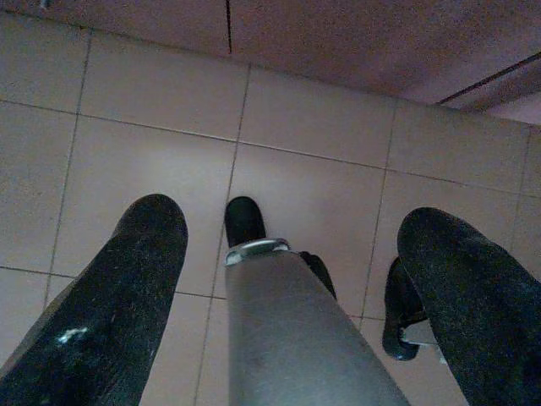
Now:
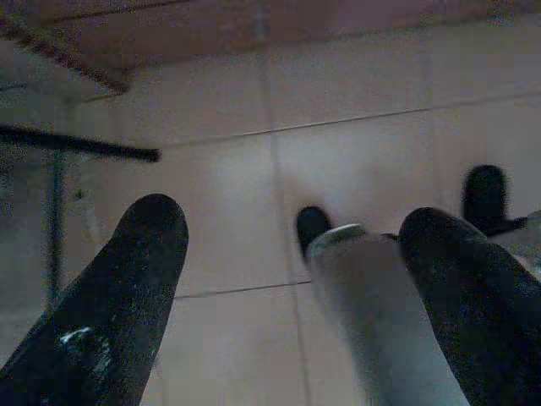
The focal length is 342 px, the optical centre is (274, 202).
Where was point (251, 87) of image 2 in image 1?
[77, 76]
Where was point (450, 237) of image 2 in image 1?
on the gripper
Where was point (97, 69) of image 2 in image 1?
out of view
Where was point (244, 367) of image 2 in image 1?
out of view
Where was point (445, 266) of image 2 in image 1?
on the gripper
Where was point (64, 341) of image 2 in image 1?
on the gripper
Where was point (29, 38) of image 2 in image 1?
out of view
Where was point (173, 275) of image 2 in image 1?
on the gripper
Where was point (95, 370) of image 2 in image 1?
on the gripper
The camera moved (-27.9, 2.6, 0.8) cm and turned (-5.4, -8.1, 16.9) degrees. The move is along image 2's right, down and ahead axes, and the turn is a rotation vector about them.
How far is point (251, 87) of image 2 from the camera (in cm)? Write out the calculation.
Same point in image 1: (77, 76)
Lens distortion: small
With the camera's turn undone = (77, 76) rotated by (5.4, 8.1, -16.9) degrees = (101, 104)
Shift in x = 101 - 251 = -150 px
Pixels from centre = 101 - 274 = -173 px
Depth = (focal length × move right - pixels from centre × move ahead) / shift = (342 × (-27.9) - (-173) × 0.8) / (-150) = (-9541.8 - (-138.4)) / (-150) = -9403.4 / (-150) = 62.7 cm
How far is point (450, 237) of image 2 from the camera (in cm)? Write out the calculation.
Same point in image 1: it moves with the camera, so can't triangulate
Depth ≈ 8.3 cm
